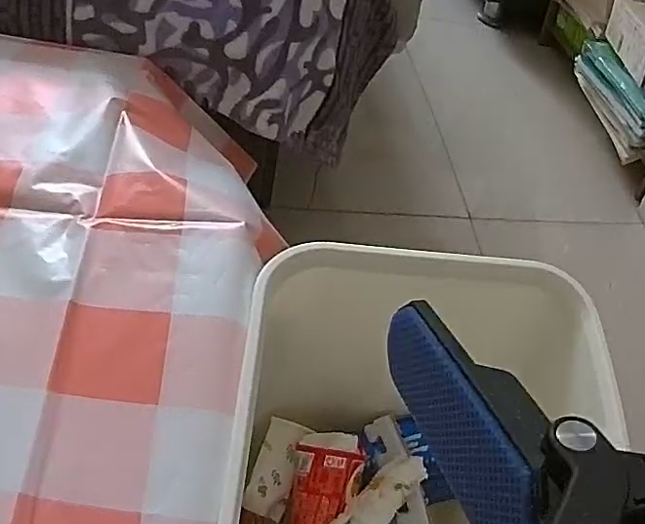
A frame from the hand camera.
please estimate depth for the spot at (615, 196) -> The camera is separated from the spot at (615, 196) by 90.8 cm.
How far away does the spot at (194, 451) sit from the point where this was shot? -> The distance from the camera to the spot at (194, 451) is 27.5 cm.
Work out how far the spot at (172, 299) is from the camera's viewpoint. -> The photo places the spot at (172, 299) at a depth of 32.7 cm.
